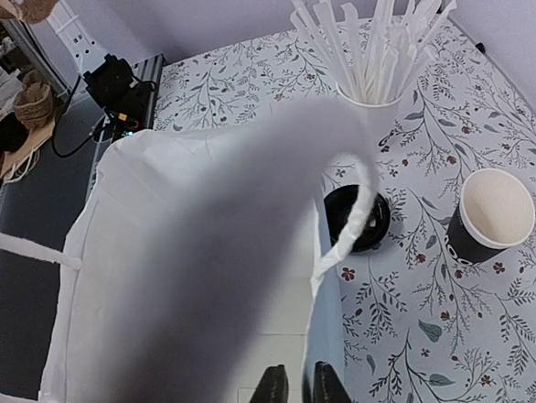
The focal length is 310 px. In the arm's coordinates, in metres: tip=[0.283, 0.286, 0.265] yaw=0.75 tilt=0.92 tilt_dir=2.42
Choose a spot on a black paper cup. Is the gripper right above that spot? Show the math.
Black paper cup: pixel (492, 220)
Going straight down, the gripper lands at: (326, 368)
Offset right in the picture ≈ 0.198 m
Offset up in the picture ≈ 0.134 m
Picture right, in the arm's axes = (cos(yaw), sin(yaw)) = (cos(0.75), sin(0.75)) = (0.732, 0.682)
Picture up, in the arm's axes = (-sin(yaw), cos(yaw)) = (-0.682, 0.732)
Move = offset right × picture right + offset up × picture up = 0.198 × (0.732, 0.682) + 0.134 × (-0.682, 0.732) = (0.054, 0.233) m
New position = tip + move = (0.283, 0.286) + (0.054, 0.233) = (0.337, 0.519) m
Distance to move = √(0.054² + 0.233²) = 0.239 m
Lined up (within 0.02 m)? 0.239 ≥ 0.02, so no
